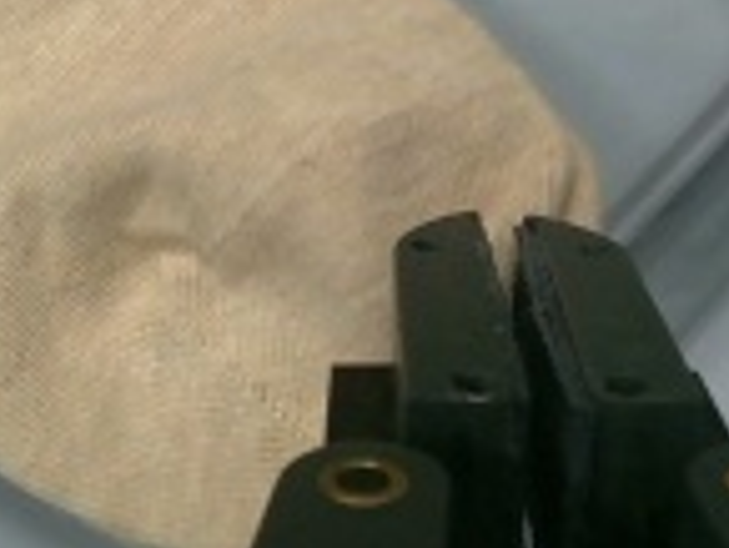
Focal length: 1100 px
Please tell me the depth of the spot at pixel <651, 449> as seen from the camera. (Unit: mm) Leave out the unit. 71
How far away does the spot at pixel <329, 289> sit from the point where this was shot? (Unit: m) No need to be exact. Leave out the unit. 0.11
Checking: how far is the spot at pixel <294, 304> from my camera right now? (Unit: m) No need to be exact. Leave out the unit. 0.11
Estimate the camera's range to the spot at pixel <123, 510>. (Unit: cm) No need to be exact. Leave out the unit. 11
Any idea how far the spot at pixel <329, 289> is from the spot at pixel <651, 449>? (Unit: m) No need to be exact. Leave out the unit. 0.04
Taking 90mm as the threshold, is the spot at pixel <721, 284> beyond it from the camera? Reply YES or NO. YES
